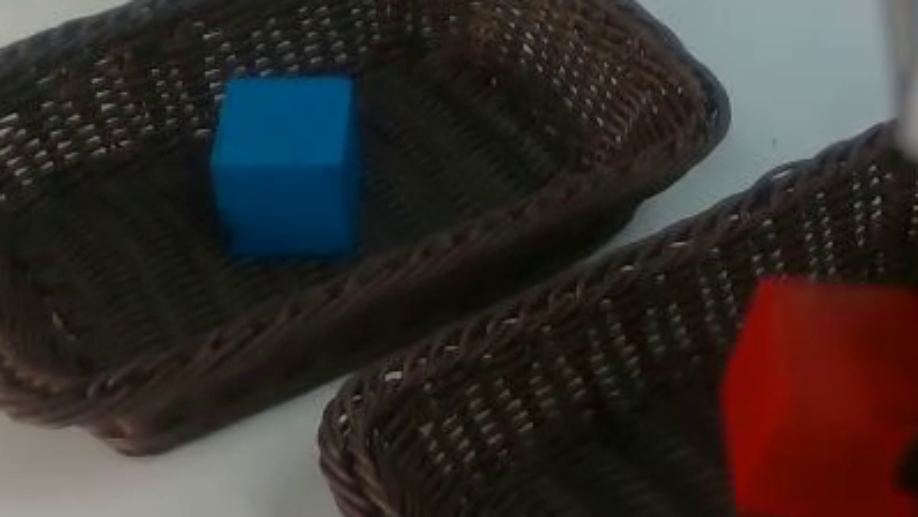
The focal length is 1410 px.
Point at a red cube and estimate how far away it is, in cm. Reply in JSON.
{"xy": [843, 372], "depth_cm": 37.7}
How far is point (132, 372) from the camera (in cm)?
45.1
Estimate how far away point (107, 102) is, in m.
0.584
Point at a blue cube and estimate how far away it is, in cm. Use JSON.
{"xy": [282, 165], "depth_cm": 51.6}
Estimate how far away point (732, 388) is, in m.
0.417
